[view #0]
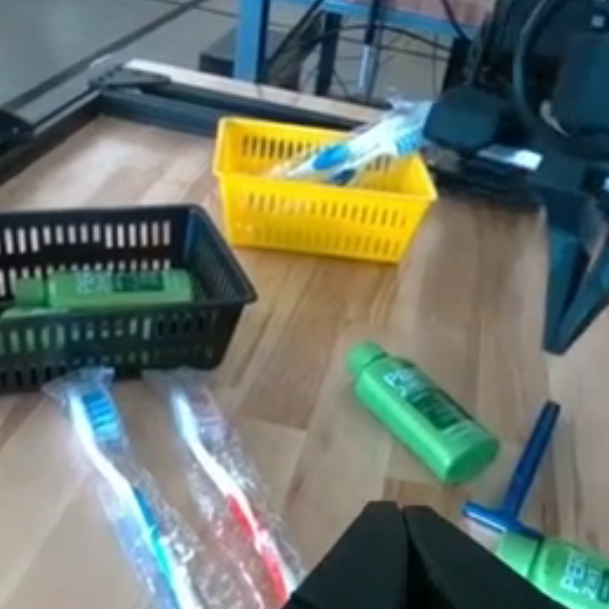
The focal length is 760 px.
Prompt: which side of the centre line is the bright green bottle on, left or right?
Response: right

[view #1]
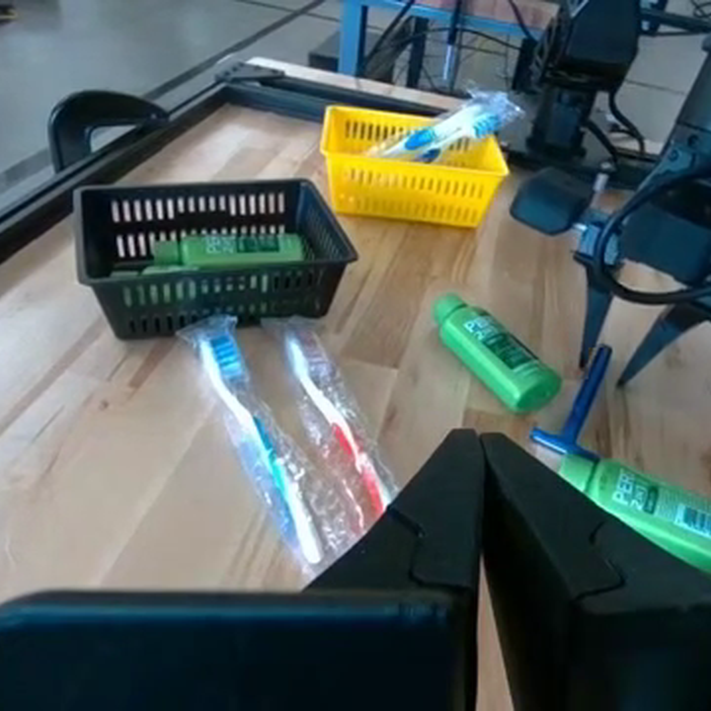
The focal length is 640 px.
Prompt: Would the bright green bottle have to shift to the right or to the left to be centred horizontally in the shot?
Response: left

